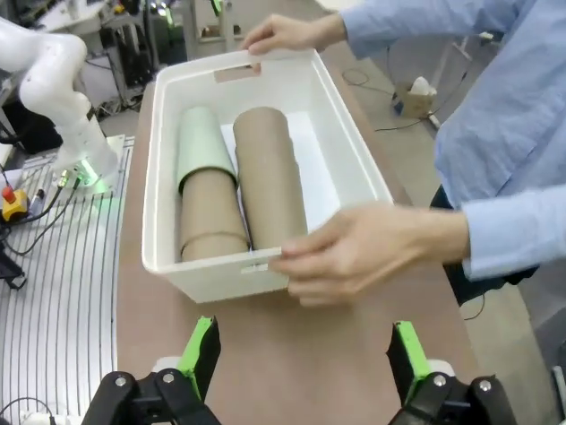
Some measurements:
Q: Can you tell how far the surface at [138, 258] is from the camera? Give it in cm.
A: Estimated at 55.3 cm.
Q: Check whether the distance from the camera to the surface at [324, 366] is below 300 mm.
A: Nope
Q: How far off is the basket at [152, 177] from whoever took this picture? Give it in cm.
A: That's 36.5 cm.
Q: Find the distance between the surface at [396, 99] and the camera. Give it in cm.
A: 236.6 cm, roughly.
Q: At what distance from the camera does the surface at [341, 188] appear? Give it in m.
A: That's 0.465 m.
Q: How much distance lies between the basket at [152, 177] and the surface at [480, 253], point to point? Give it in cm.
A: 36.8 cm or so.
